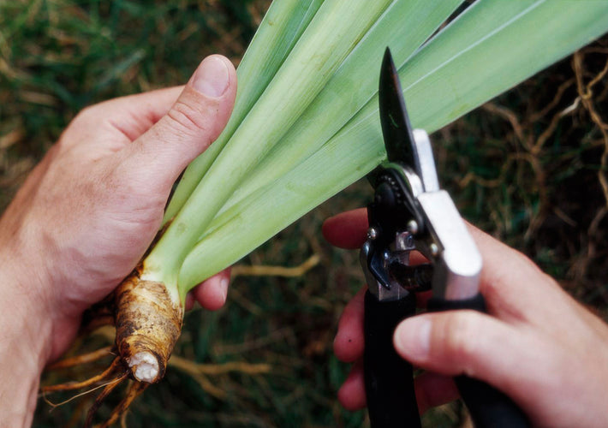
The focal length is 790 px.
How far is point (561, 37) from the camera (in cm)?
34.6
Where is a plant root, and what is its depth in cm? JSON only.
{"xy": [146, 327], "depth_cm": 38.3}
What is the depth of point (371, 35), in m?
0.370
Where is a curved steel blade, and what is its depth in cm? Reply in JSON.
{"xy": [402, 130], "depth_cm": 33.6}
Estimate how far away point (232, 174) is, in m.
0.390
